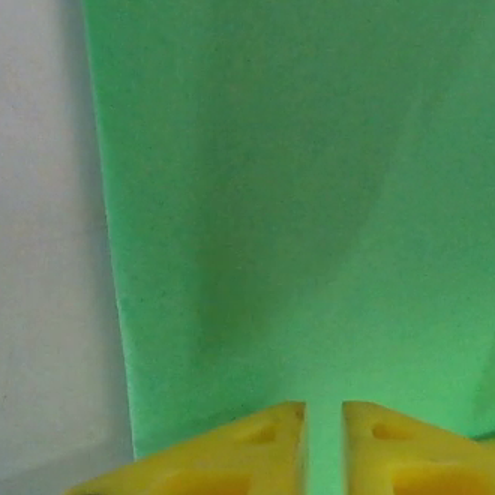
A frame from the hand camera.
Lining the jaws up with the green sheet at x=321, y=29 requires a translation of 0.001 m to the left and 0.057 m up.
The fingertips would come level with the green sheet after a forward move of 0.030 m.
